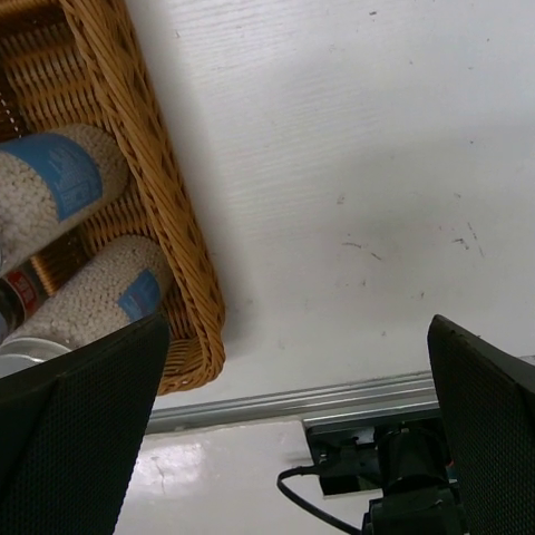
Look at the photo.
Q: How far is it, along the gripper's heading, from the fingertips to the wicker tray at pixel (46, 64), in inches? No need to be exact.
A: 8 inches from the fingertips.
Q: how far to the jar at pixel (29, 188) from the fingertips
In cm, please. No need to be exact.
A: Close to 16 centimetres.
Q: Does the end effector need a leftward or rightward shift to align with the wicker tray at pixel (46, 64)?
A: Left, no doubt.
